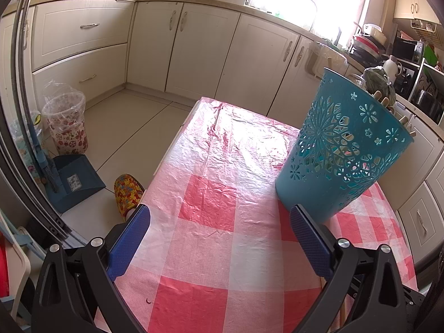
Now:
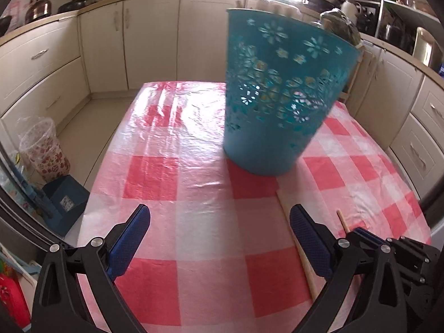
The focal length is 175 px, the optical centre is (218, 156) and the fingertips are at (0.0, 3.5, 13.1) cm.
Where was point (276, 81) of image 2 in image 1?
[355, 153]
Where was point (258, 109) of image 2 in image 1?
[330, 169]
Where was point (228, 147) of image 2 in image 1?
[283, 190]
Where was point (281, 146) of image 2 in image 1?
[333, 203]
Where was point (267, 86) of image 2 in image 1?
[346, 154]
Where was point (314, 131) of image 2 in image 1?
[358, 195]
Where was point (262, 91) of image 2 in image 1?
[340, 157]
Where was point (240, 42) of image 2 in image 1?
[337, 109]
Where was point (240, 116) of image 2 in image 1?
[311, 169]
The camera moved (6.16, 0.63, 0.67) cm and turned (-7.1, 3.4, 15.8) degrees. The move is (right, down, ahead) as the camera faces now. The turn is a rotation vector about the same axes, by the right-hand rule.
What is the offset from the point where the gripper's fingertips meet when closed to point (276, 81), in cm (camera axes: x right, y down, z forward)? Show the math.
Match in image 1: (355, 153)
Lens distortion: too large to triangulate
Estimated depth ~ 11.4 cm
Right of the camera ~ 4.2 cm
Down from the camera ~ -5.4 cm
Offset = (right, down, depth) - fingertips = (4.2, -5.4, 11.4) - (0.0, 3.5, 13.1) = (4.2, -8.9, -1.7) cm
Between the fingers? no
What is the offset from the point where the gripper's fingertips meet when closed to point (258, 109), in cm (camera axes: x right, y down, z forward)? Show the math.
Match in image 1: (330, 169)
Lens distortion: too large to triangulate
Estimated depth ~ 13.9 cm
Right of the camera ~ 3.3 cm
Down from the camera ~ -3.9 cm
Offset = (right, down, depth) - fingertips = (3.3, -3.9, 13.9) - (0.0, 3.5, 13.1) = (3.3, -7.4, 0.8) cm
Between the fingers? no
